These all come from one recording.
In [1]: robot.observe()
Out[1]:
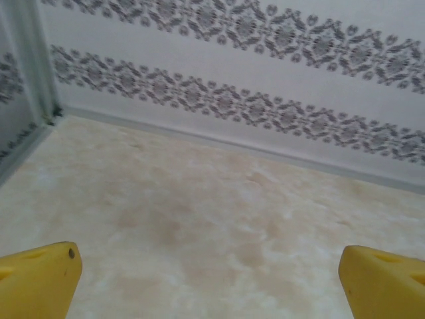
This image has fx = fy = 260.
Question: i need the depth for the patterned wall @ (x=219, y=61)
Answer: about 0.425 meters

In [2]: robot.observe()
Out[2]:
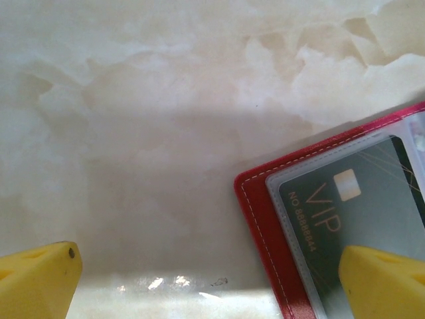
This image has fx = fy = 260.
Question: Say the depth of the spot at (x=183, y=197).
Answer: about 0.108 meters

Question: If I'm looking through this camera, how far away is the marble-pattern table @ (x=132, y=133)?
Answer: about 0.105 meters

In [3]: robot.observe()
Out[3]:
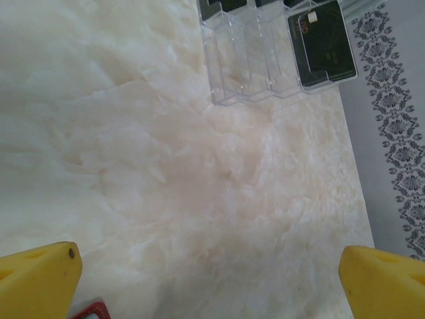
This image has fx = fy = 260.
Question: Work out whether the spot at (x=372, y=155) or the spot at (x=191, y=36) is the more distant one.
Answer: the spot at (x=372, y=155)

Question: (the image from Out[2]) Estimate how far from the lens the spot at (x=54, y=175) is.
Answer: about 0.105 meters

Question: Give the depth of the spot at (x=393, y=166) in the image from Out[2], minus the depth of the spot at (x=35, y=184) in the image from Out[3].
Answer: -0.063 meters

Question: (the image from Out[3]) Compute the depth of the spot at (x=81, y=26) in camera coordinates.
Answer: about 0.209 meters

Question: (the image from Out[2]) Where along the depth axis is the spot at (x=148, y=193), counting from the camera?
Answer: about 0.107 meters

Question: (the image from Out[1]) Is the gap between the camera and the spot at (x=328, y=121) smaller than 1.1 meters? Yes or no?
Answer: yes

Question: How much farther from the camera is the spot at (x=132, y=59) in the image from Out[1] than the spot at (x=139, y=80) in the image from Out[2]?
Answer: 0.334 meters

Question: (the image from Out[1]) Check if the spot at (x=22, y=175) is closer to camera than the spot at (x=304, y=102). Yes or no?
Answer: yes

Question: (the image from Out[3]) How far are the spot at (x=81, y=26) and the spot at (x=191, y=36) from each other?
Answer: about 0.120 meters

